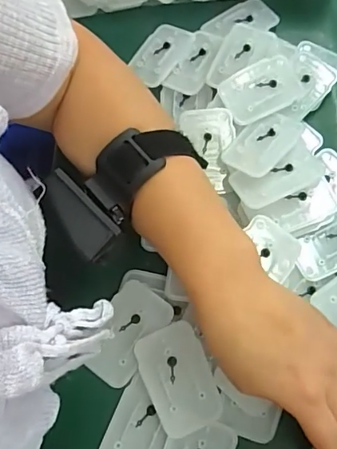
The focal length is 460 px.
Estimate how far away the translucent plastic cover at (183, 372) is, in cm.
31.9
